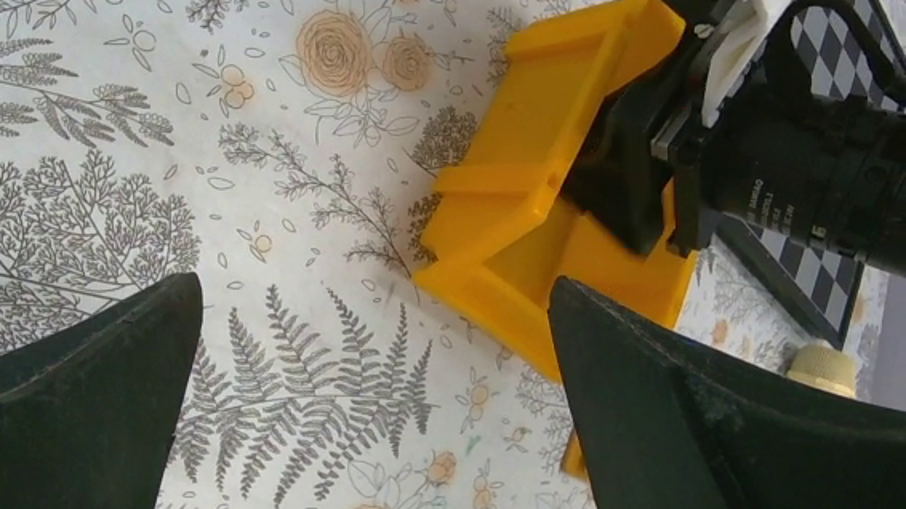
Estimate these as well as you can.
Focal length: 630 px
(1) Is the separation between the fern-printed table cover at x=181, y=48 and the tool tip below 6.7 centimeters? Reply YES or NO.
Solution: NO
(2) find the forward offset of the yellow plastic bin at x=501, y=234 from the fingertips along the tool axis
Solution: ~8.0 centimeters
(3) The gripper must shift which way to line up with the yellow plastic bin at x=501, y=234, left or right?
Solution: Right
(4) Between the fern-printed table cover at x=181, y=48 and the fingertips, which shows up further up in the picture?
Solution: The fern-printed table cover at x=181, y=48
